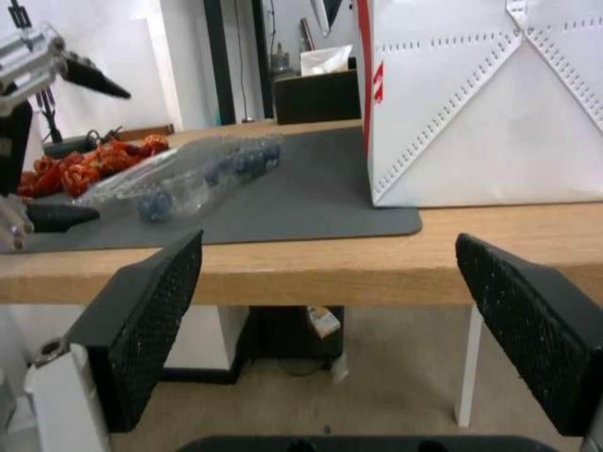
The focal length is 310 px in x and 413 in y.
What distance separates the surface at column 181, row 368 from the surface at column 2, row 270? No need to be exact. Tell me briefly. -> My estimate is 103 cm.
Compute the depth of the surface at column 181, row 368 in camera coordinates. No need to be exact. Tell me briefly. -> It's roughly 120 cm from the lens.
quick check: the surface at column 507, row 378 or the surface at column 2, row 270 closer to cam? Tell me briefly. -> Pretty sure it's the surface at column 2, row 270.
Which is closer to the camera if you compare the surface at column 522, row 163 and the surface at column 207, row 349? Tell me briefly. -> That would be the surface at column 522, row 163.
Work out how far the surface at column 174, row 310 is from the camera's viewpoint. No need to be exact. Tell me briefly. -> Depth: 9 cm.
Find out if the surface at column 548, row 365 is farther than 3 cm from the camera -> yes
